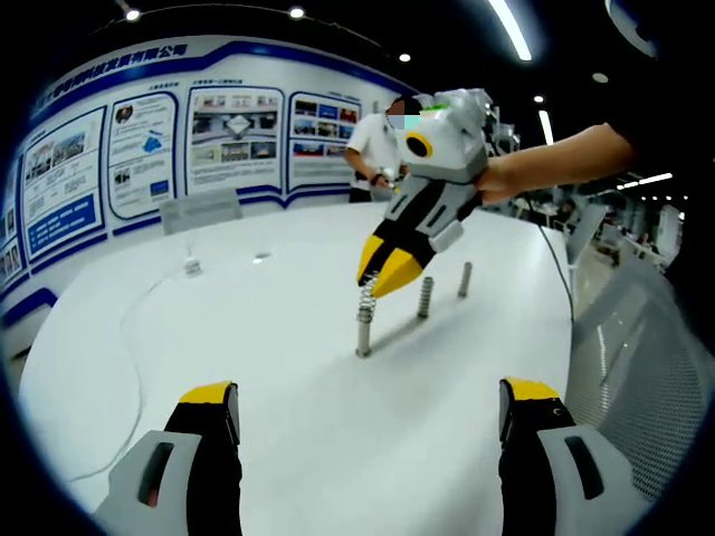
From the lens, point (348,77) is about 210 centimetres away.
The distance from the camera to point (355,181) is 167 centimetres.
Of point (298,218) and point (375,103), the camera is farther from point (375,103).
